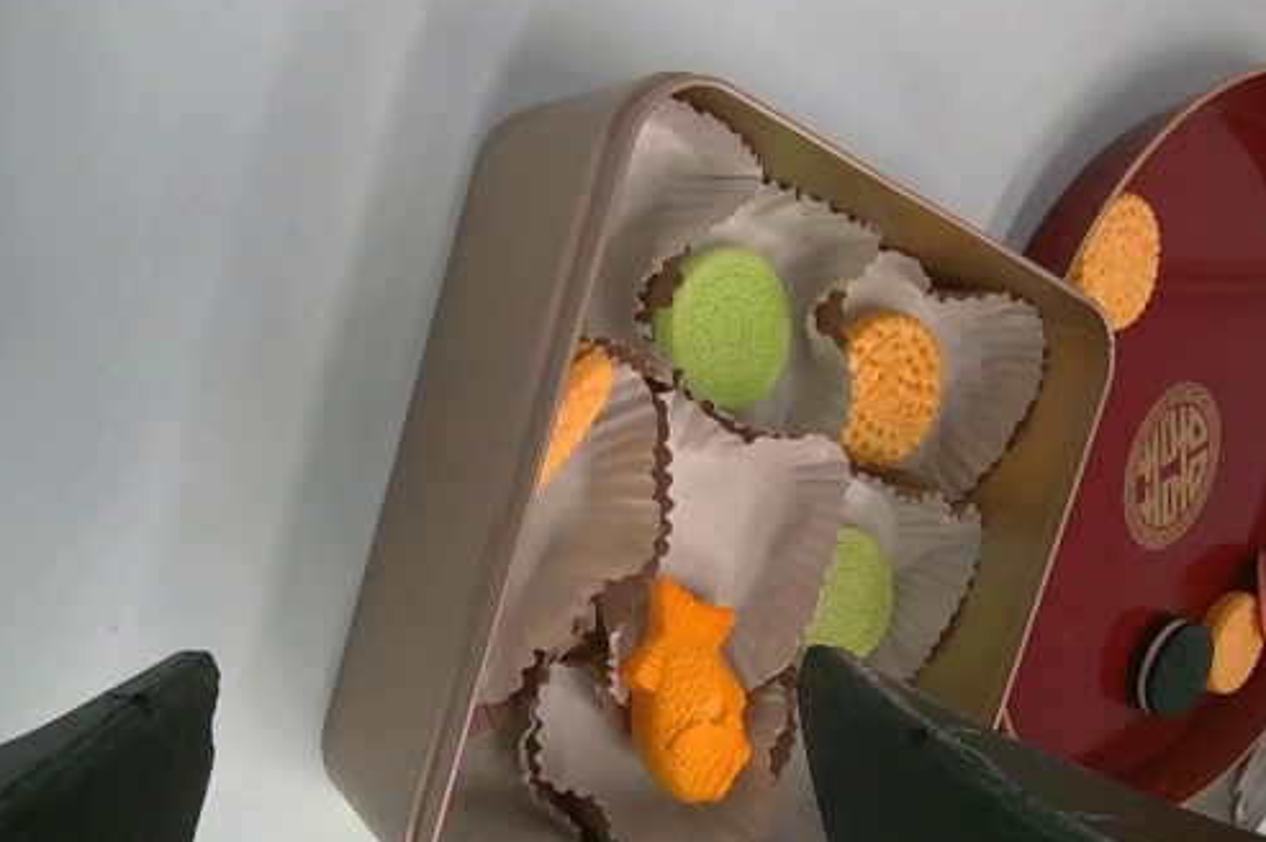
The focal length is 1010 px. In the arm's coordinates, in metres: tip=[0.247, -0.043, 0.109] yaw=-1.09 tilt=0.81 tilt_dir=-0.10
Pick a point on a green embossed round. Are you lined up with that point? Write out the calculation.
Green embossed round: at (722, 327)
Spot straight below the gripper: (295, 544)
Gap right in the image ≈ 0.117 m
Gap up in the image ≈ 0.049 m
Image right, in the arm's axes = (cos(yaw), sin(yaw)) = (cos(-1.09), sin(-1.09)) = (0.462, -0.887)
Image up, in the arm's axes = (-sin(yaw), cos(yaw)) = (0.887, 0.462)
Move = gap right * image right + gap up * image up = 0.117 * (0.462, -0.887) + 0.049 * (0.887, 0.462) = (0.098, -0.081) m
Goal = tip + move = (0.247, -0.043) + (0.098, -0.081) = (0.345, -0.124) m
Length of the move = sqrt(0.098^2 + (-0.081)^2) = 0.127 m
Lined up (within 0.02 m)? 0.127 >= 0.02, so no
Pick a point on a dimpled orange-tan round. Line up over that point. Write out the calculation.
Dimpled orange-tan round: at (894, 350)
Spot straight below the gripper: (295, 544)
Gap right in the image ≈ 0.181 m
Gap up in the image ≈ 0.041 m
Image right, in the arm's axes = (cos(yaw), sin(yaw)) = (cos(-1.09), sin(-1.09)) = (0.462, -0.887)
Image up, in the arm's axes = (-sin(yaw), cos(yaw)) = (0.887, 0.462)
Move = gap right * image right + gap up * image up = 0.181 * (0.462, -0.887) + 0.041 * (0.887, 0.462) = (0.120, -0.142) m
Goal = tip + move = (0.247, -0.043) + (0.120, -0.142) = (0.367, -0.185) m
Length of the move = sqrt(0.120^2 + (-0.142)^2) = 0.186 m
Lined up already (within 0.02 m)? 0.186 >= 0.02, so no
